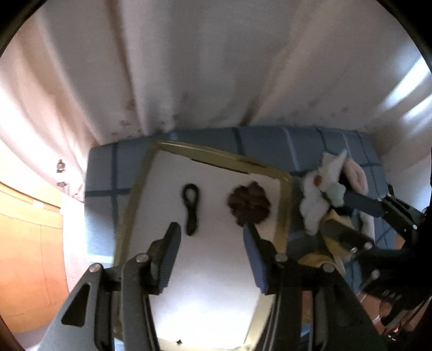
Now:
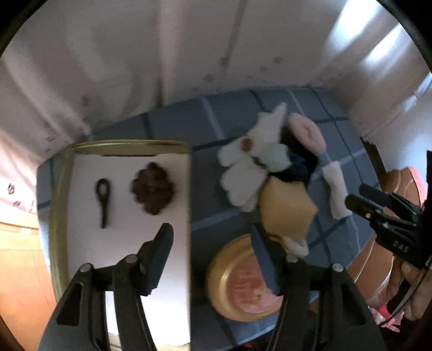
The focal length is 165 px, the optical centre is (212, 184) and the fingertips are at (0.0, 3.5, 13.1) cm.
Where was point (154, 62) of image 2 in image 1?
[257, 85]
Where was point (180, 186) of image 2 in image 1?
[273, 207]
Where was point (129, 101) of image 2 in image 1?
[222, 112]
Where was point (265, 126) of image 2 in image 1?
[333, 168]
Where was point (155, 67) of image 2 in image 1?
[255, 90]
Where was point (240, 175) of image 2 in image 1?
[312, 205]
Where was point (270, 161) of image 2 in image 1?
[334, 198]
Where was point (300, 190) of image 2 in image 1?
[349, 223]
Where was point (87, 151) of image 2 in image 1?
[174, 150]
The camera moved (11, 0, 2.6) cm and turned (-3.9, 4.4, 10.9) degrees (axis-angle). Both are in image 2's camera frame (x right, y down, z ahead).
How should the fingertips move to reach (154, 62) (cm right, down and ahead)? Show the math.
In image 1: (257, 85)
Lens distortion: too large to triangulate
Estimated depth ≈ 18.2 cm
Right of the camera ≈ -8.5 cm
Down from the camera ≈ -17.9 cm
Offset = (right, down, depth) - fingertips = (-8.5, -17.9, 18.2) - (0.0, 3.5, 13.1) = (-8.5, -21.4, 5.1) cm
Between the fingers? no
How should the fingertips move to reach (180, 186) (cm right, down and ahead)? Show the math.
In image 1: (273, 207)
Lens distortion: small
With the camera's turn undone = (273, 207) rotated by (3.9, -4.4, -10.9) degrees = (261, 185)
Parallax in x = 261 - 180 = 81 px
Pixels from centre = 261 - 212 = 49 px
Depth = (focal length × move right - pixels from centre × move ahead) / parallax = (165 × 11 - 49 × 2.6) / 81 = (1815 - 127.4) / 81 = 1687.6 / 81 = 20.8 cm
Right of the camera = (x - centre x) × depth / focal length = (180 - 212) × 20.8 / 165 = -4.0 cm
Down from the camera = (y - centre y) × depth / focal length = (186 - 184) × 20.8 / 165 = 0.3 cm
Offset = (right, down, depth) - fingertips = (-4.0, 0.3, 20.8) - (0.0, 3.5, 13.1) = (-4.0, -3.2, 7.7) cm
Between the fingers? no
